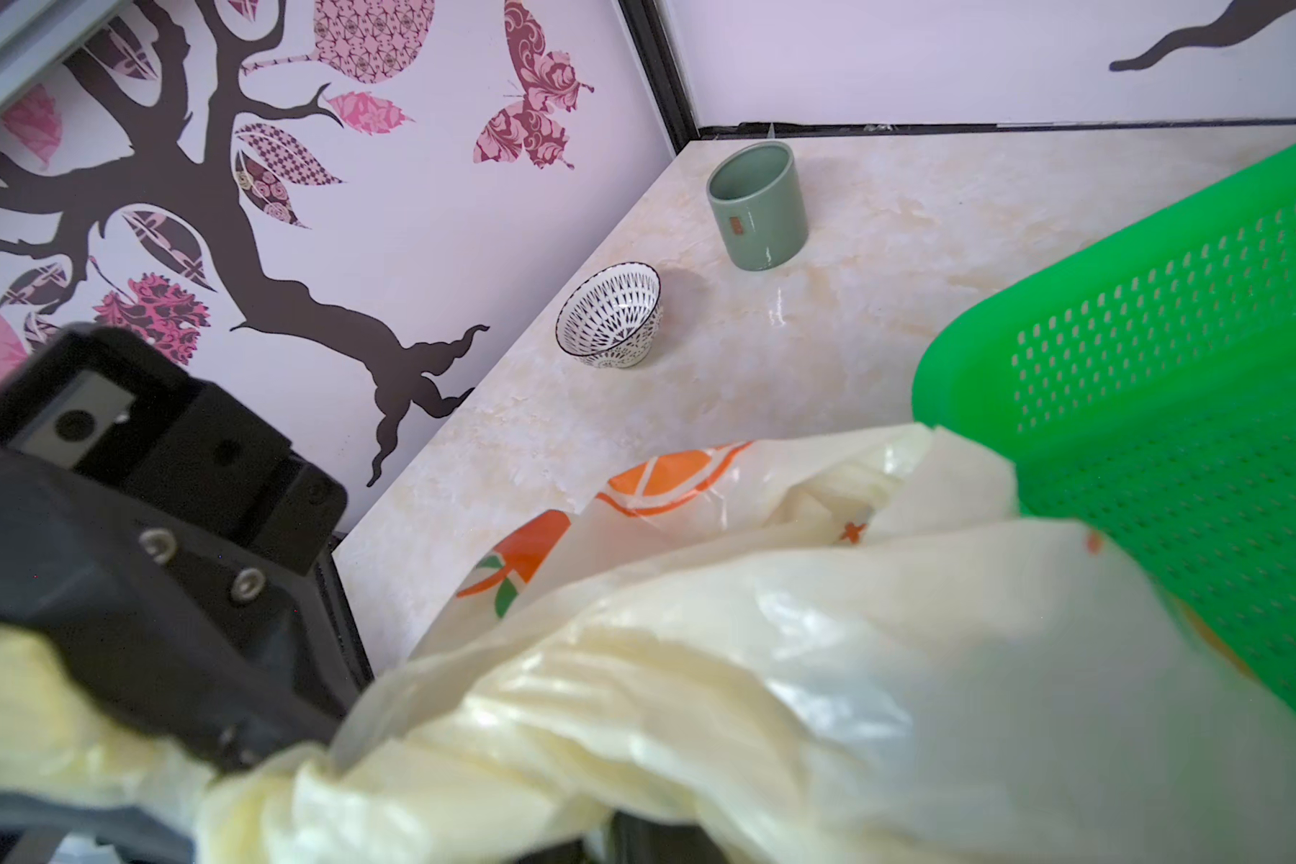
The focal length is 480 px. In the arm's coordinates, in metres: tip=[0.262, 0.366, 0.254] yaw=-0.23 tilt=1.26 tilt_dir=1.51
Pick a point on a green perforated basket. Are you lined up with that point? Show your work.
Green perforated basket: pixel (1125, 373)
Where the gripper would land, going straight down: (819, 824)
Offset right in the image ≈ 0.216 m
Offset up in the image ≈ 0.169 m
Image right, in the arm's axes = (cos(yaw), sin(yaw)) = (cos(-0.23), sin(-0.23)) = (0.974, -0.228)
Image up, in the arm's axes = (-sin(yaw), cos(yaw)) = (0.228, 0.974)
Move = offset right · image right + offset up · image up = 0.216 · (0.974, -0.228) + 0.169 · (0.228, 0.974) = (0.249, 0.115) m
New position = tip + move = (0.262, 0.366) + (0.249, 0.115) = (0.511, 0.481) m
Length of the move = √(0.249² + 0.115²) = 0.274 m
Lined up (within 0.02 m)? 0.274 ≥ 0.02, so no
